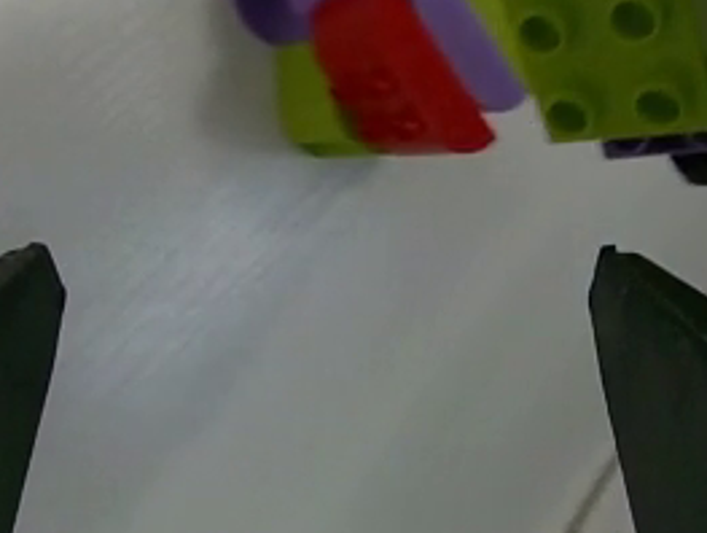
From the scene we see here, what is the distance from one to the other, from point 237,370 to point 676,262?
23.7 cm

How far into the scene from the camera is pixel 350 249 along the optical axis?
37.1cm

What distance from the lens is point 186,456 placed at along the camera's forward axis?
0.336m

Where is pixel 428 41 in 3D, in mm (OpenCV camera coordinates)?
(22, -67, 307)

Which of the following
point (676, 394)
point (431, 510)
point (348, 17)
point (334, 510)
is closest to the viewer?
point (676, 394)

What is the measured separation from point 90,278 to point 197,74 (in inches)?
2.83

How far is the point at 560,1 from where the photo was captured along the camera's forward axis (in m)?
0.165

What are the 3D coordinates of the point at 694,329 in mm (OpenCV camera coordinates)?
(36, 6, 111)

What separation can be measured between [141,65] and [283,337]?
3.99 inches

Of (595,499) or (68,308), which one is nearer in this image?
(68,308)

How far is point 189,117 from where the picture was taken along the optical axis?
1.079ft

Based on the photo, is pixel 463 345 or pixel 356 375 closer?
pixel 356 375

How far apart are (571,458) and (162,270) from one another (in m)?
0.207

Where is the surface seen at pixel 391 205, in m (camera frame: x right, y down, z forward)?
(0.014, -0.022, 0.381)

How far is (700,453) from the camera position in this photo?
10.6 cm

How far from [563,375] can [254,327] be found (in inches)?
6.05

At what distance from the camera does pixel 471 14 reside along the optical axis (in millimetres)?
317

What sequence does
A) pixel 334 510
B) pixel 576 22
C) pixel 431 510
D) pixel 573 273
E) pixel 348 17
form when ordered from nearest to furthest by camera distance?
pixel 576 22 → pixel 348 17 → pixel 334 510 → pixel 431 510 → pixel 573 273

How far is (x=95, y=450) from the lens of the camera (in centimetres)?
31.7

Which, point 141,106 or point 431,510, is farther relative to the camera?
point 431,510

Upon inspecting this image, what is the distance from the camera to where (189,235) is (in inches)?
13.06

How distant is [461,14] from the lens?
1.030 ft

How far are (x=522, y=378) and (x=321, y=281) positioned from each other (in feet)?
0.355
